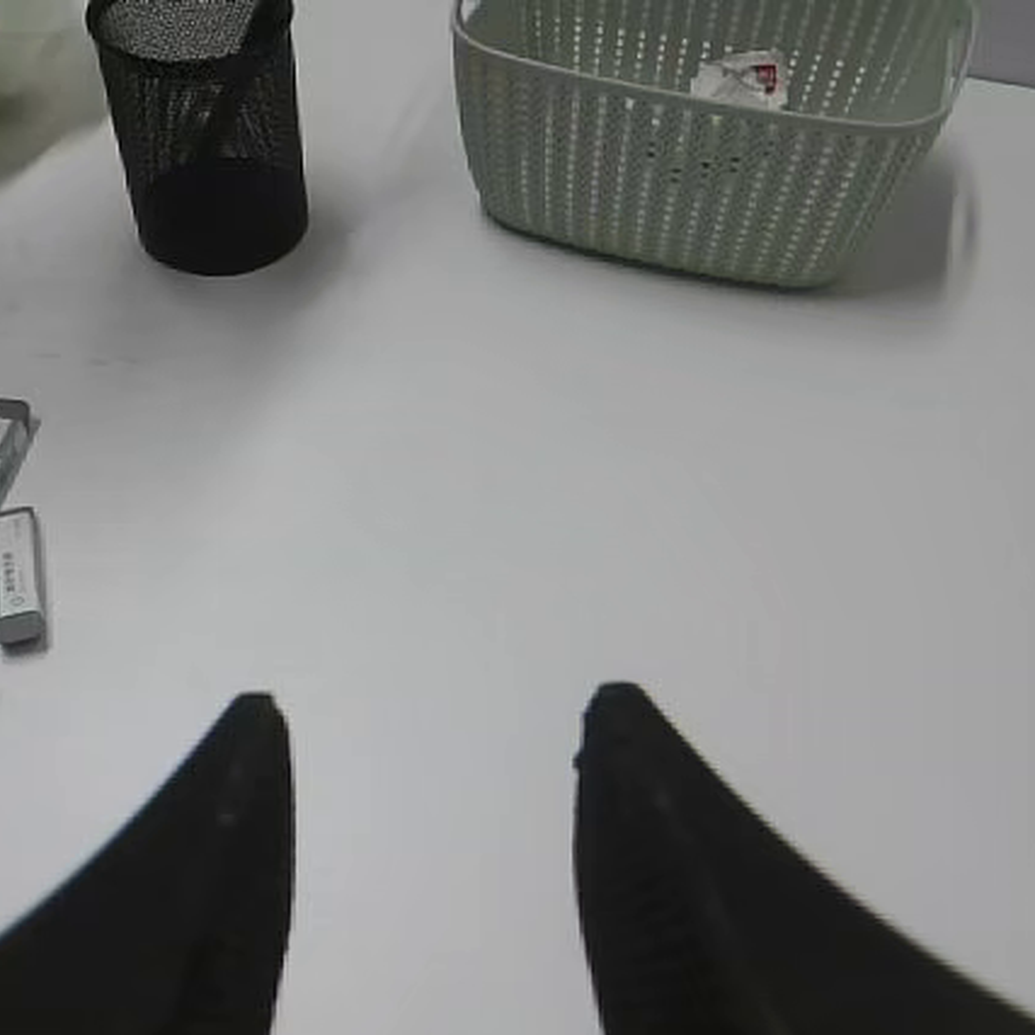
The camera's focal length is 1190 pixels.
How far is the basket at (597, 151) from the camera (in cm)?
46.6
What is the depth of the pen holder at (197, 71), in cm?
47.3
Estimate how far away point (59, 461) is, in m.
0.442
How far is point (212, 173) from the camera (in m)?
0.480
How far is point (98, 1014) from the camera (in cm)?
6.8
